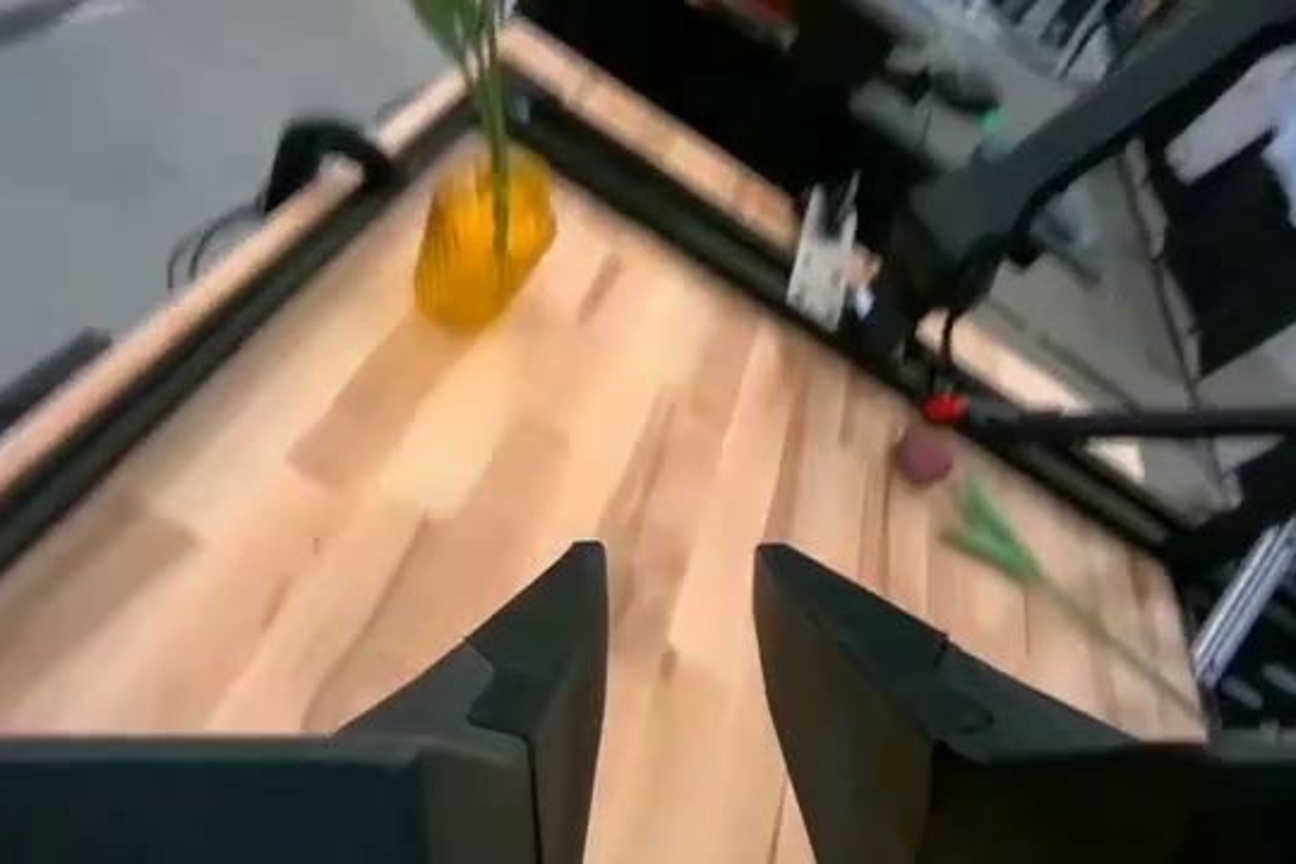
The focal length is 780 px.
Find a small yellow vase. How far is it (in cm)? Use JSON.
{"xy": [471, 279], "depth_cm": 45.7}
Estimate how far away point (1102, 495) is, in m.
0.696
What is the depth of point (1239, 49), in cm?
47.9
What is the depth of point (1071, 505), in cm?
69.2
